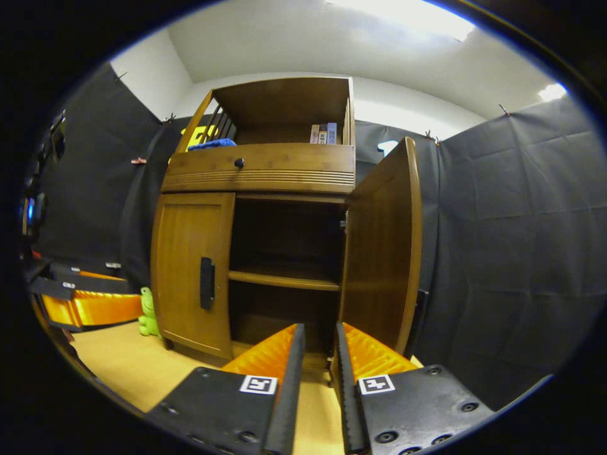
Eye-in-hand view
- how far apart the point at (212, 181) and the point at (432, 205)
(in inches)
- roughly 43.9 inches
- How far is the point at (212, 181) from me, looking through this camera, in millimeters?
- Looks like 505 millimeters.
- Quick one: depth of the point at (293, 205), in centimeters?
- Roughly 54.6 centimeters.
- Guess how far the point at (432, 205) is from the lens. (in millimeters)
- It's 999 millimeters away.
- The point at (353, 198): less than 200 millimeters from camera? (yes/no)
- No
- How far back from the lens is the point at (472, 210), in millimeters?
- The depth is 744 millimeters.
